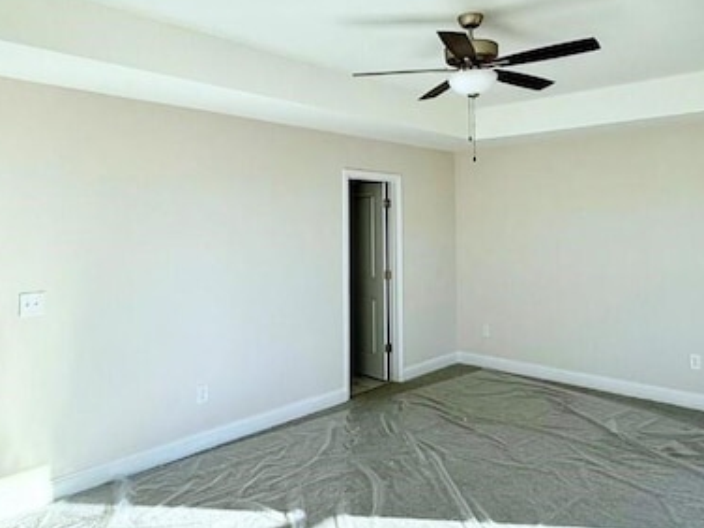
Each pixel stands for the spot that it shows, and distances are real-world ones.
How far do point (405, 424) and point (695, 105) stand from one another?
3.29 m

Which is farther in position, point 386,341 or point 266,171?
point 386,341

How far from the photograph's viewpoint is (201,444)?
3745mm

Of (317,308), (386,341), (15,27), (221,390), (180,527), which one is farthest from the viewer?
(386,341)

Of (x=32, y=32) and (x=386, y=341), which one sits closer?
(x=32, y=32)

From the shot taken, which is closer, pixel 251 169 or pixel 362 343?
pixel 251 169

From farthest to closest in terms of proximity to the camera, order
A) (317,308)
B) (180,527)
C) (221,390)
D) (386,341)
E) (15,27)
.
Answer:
(386,341), (317,308), (221,390), (180,527), (15,27)

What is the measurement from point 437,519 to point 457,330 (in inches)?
143

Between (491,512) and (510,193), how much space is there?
374cm

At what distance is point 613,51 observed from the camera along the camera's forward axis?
380 cm

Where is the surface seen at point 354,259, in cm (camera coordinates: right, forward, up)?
(-1, 598, 6)

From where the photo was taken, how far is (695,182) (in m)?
5.01

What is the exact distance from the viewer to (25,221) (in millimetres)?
2820

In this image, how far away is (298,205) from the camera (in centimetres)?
445

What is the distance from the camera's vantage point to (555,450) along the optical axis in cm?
402

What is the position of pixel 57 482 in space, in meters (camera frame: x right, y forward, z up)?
(-1.74, 2.98, -1.28)

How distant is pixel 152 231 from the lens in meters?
3.44

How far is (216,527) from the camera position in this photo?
2769 millimetres

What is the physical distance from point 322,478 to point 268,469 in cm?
37

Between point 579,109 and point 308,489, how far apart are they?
12.6 ft

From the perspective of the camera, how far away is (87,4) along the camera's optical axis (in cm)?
255

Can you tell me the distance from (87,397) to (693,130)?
530 cm

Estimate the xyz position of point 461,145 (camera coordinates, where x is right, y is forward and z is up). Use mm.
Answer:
(1097, 5730, 1247)
